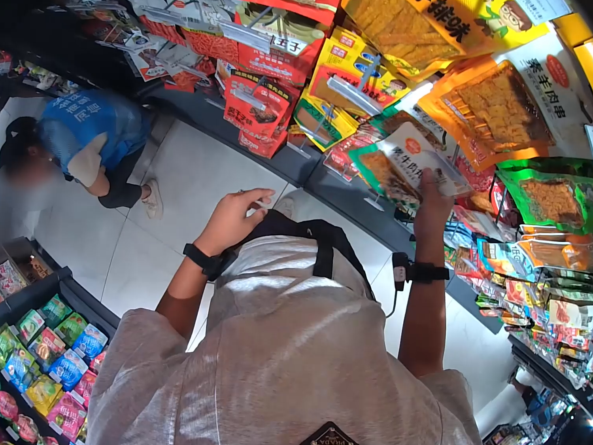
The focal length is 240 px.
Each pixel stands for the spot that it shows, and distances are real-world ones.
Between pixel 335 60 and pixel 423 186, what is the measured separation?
279 millimetres

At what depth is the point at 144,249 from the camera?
131.3 centimetres

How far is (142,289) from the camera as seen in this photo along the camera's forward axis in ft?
4.39

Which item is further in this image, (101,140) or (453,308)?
(453,308)

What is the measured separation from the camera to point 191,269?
36.3cm

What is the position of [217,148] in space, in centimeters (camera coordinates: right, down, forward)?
(-45.9, -44.1, 134.1)

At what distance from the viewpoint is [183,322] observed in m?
0.34

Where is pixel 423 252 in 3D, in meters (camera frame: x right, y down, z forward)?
(0.232, 0.051, 0.397)

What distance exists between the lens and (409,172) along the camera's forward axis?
1.286 feet

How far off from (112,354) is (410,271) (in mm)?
489

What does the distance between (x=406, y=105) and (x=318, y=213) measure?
1.13 meters

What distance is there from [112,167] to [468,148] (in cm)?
122.1

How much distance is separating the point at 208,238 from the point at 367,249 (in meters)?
1.62

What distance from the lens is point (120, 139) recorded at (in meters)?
0.80

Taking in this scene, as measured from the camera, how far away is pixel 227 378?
7.03 inches

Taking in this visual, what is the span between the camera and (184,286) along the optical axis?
1.154ft

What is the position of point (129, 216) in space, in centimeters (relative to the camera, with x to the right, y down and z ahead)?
(-105.1, -4.6, 127.8)

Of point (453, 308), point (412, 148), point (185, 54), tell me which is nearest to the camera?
point (412, 148)

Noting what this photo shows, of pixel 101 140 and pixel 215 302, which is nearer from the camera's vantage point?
pixel 215 302

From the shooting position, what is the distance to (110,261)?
131.8 cm

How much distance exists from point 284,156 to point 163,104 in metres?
0.83

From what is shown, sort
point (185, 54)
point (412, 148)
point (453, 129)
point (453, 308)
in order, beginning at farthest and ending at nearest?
point (453, 308) > point (185, 54) > point (412, 148) > point (453, 129)

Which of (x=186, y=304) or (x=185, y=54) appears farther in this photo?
(x=185, y=54)
